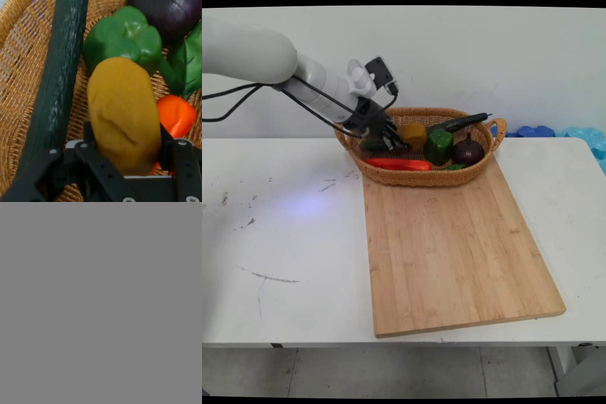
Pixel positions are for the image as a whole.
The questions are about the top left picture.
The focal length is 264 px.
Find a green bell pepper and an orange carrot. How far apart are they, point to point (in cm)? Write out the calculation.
Green bell pepper: pixel (122, 37), depth ≈ 24.3 cm
Orange carrot: pixel (176, 116), depth ≈ 24.6 cm
Gap in the image plane ≈ 8.8 cm
Depth gap = 24.6 - 24.3 = 0.3 cm
Straight-line distance = √(gap in the image plane² + depth gap²) = √(8.8² + 0.3²) = 8.8 cm
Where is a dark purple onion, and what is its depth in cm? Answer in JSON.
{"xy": [166, 15], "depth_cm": 26.5}
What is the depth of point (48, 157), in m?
0.136
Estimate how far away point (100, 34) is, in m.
0.249
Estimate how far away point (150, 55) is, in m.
0.242
